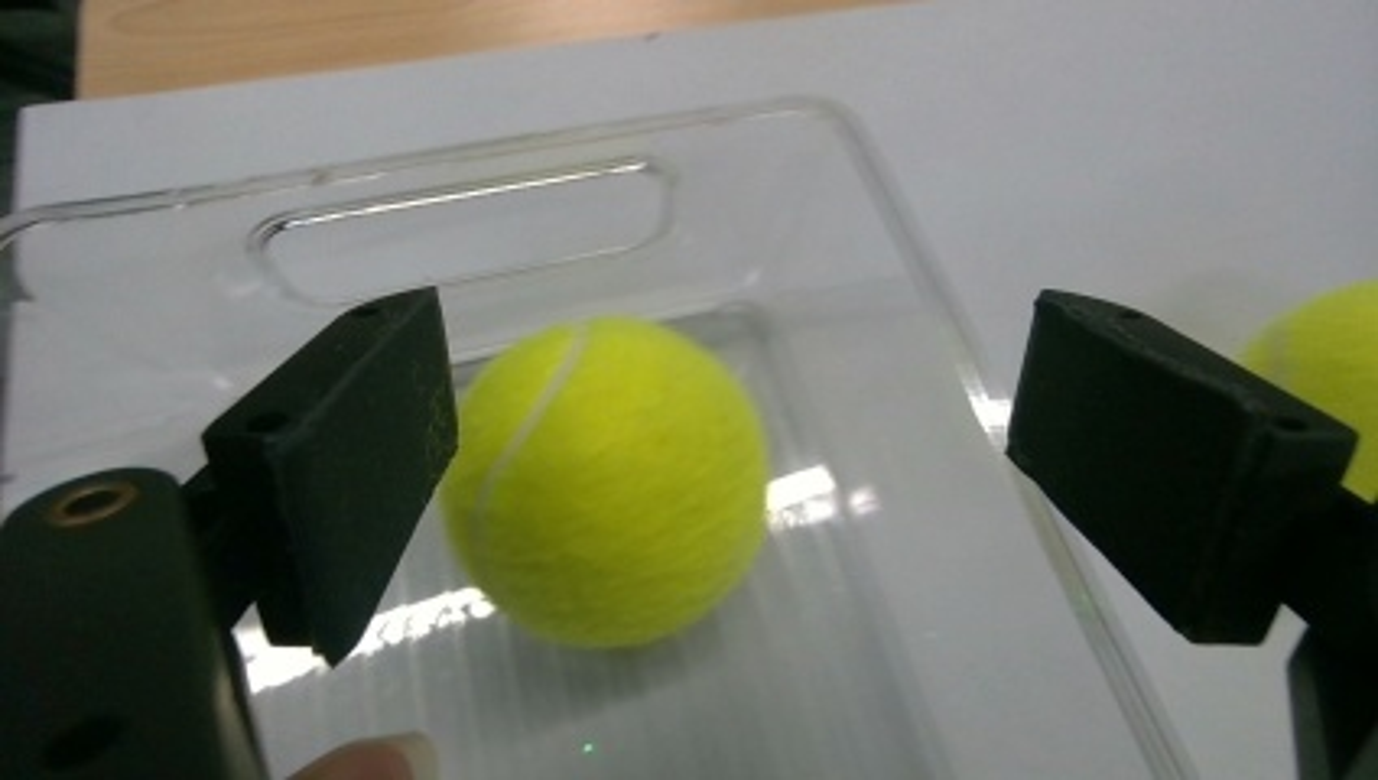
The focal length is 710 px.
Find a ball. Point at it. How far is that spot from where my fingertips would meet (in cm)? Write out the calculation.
Where the fingertips would meet: at (719, 359), depth ≈ 10.8 cm
Ball: at (609, 485), depth ≈ 11.9 cm
Ahead = object depth - fingertip depth = 11.9 - 10.8 = 1.1 cm
Right of the fingertips ≈ -1.8 cm
Down from the fingertips ≈ 2.1 cm
Distance = √(ahead² + right² + down²) = √(1.1² + (-1.8)² + 2.1²) = 3.0 cm
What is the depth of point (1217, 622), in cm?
7.2
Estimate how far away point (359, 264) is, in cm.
20.5
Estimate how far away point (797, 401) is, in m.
0.20
